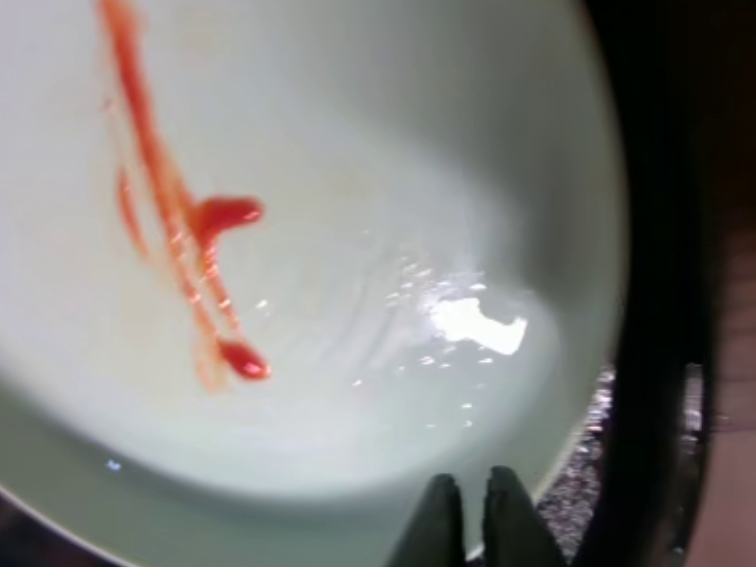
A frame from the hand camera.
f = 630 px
To face the plate seen at 228,332 head-on, the hand should translate 0.053 meters left and 0.001 meters up.
The image puts the plate seen at 228,332 at a depth of 0.147 meters.
